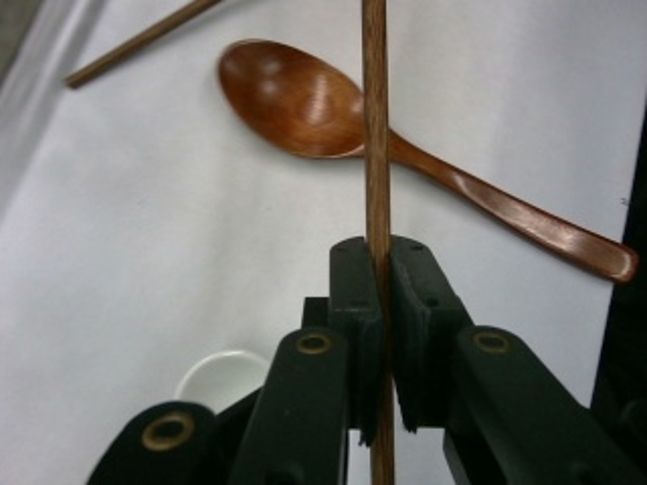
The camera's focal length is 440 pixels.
- How far from the camera would you say the wooden spoon at x=306, y=95 is?
A. 9.9 cm
B. 16.8 cm
- B
- Need depth of the brown wooden chopstick at x=375, y=122 from the camera.
A. 60.4 cm
B. 10.0 cm
C. 33.2 cm
D. 18.2 cm
- B
- How far from the camera would you say the small white dish at x=219, y=380 is?
A. 14.8 cm
B. 9.6 cm
- A
- Range to point x=504, y=358?
A. 11.0 cm
B. 6.6 cm
- B
- Point x=286, y=106 is how far from the camera?
A. 30.9 cm
B. 16.9 cm
- B
- how far between the wooden spoon at x=306, y=95 and the small white dish at x=219, y=380
A. 10.8 cm
B. 5.6 cm
- A
